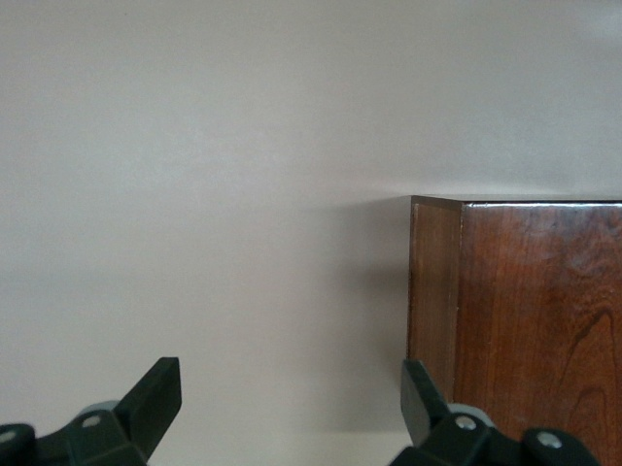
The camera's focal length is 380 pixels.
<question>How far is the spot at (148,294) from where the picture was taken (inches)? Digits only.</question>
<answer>24.3</answer>
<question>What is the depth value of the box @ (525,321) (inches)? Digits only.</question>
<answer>15.7</answer>
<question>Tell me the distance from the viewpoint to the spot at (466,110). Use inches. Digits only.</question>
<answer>22.6</answer>
